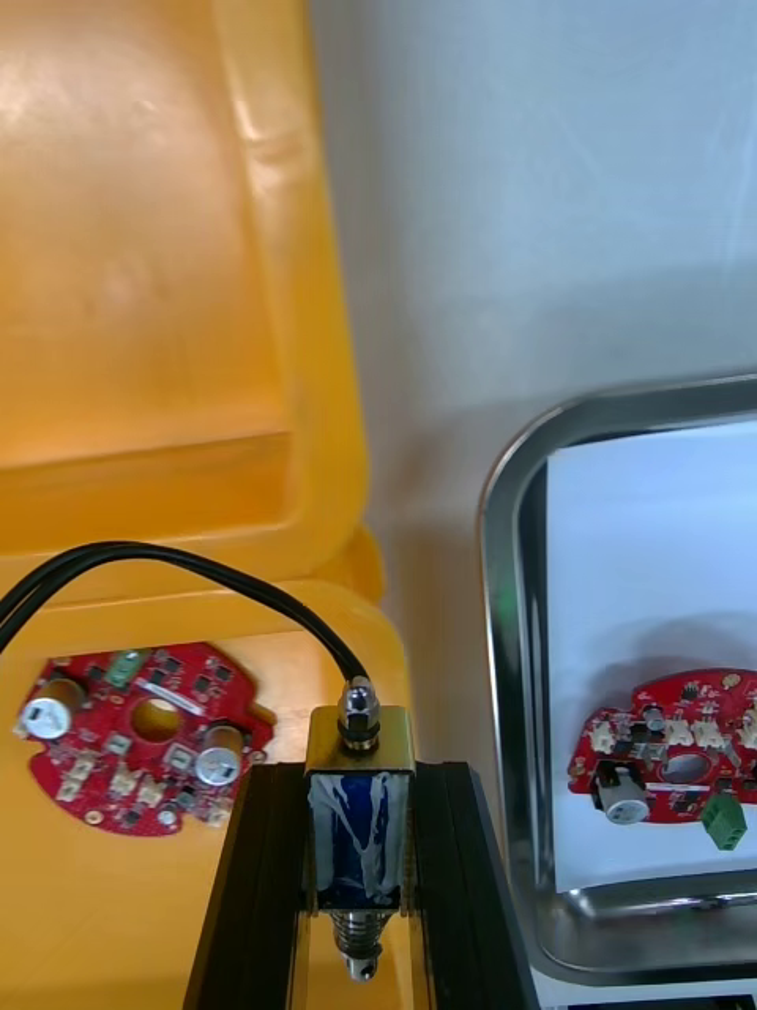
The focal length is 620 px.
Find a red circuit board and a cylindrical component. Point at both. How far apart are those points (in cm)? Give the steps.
Red circuit board: at (201, 688), depth: about 23.5 cm
Cylindrical component: at (221, 751), depth: about 22.5 cm
Gap across the image: about 2.2 cm
Depth gap = 23.5 - 22.5 = 1.0 cm
Straight-line distance = sqrt(gap across the image^2 + depth gap^2) = sqrt(2.2^2 + 1.0^2) = 2.4 cm
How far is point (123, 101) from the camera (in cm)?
17.3
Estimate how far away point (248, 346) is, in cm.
19.6
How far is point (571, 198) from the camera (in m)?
0.182
